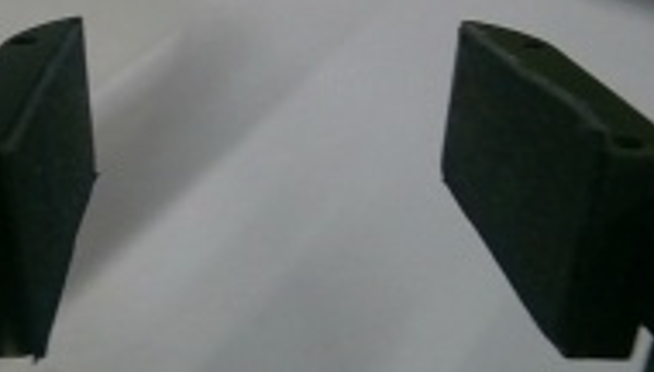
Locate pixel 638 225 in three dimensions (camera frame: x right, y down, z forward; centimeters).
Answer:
(3.2, 0.4, 8.4)

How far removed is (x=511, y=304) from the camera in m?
0.178

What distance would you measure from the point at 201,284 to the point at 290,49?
0.245ft

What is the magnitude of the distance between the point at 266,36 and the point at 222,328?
8.7 cm

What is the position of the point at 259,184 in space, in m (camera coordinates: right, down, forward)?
(-0.017, -0.001, 0.185)

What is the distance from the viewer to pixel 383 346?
0.168m

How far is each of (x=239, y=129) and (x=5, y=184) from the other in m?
0.120

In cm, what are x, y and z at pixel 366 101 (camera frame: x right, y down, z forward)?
(1.0, -2.3, 20.3)

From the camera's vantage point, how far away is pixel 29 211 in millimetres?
79

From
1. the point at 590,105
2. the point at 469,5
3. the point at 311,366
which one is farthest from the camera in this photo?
the point at 469,5

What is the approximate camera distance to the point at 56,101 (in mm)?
91

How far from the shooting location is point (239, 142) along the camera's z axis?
190 mm

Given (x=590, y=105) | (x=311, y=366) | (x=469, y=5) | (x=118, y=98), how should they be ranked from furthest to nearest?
(x=469, y=5)
(x=118, y=98)
(x=311, y=366)
(x=590, y=105)

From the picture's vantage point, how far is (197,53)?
0.204 meters

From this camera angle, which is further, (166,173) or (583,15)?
(583,15)

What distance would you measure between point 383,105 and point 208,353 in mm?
81

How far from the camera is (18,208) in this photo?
76mm

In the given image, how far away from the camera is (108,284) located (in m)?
0.166

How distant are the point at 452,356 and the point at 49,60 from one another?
0.111 meters

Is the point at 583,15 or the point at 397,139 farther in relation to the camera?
the point at 583,15

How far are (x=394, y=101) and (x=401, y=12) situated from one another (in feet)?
0.113

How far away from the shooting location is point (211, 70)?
0.202 metres

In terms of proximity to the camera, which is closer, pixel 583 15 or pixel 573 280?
pixel 573 280
